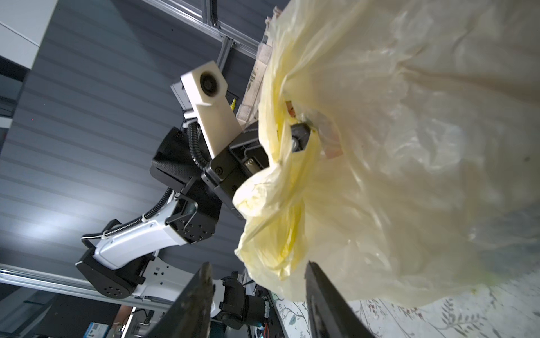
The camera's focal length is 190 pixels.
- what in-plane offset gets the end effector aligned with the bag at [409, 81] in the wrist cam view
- 7.2 centimeters right, 8.0 centimeters up
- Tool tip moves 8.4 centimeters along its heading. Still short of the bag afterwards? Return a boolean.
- false
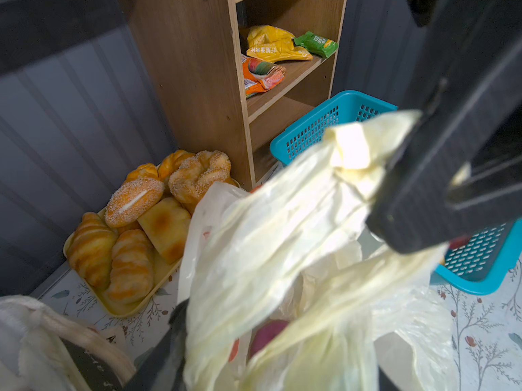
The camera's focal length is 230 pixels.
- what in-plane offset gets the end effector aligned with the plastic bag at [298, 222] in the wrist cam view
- 1.1 centimeters right, 5.5 centimeters up
